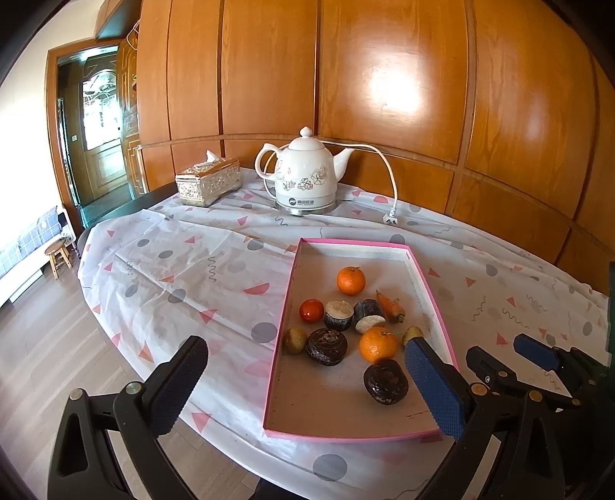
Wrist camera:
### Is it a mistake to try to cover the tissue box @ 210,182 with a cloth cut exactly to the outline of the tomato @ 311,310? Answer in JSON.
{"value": "yes"}

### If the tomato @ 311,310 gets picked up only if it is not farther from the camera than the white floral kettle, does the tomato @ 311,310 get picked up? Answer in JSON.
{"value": "yes"}

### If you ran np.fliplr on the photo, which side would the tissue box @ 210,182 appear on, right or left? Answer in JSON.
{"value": "right"}

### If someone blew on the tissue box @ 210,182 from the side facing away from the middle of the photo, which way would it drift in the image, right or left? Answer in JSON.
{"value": "right"}

